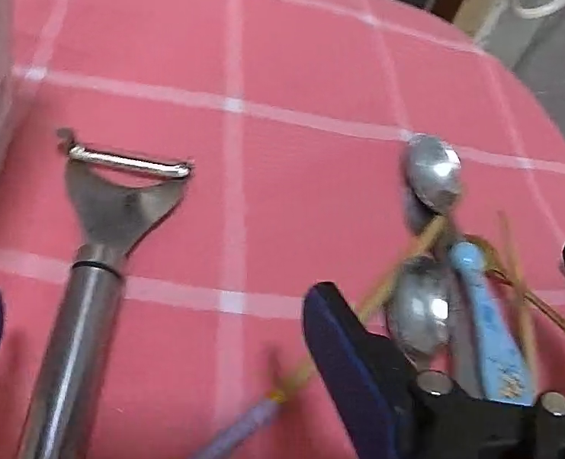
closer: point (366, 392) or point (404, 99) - point (366, 392)
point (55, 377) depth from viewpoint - 0.12 m
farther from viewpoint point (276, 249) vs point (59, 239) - point (276, 249)
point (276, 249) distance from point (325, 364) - 0.09 m
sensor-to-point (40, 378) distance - 0.12 m
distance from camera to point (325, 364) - 0.11 m
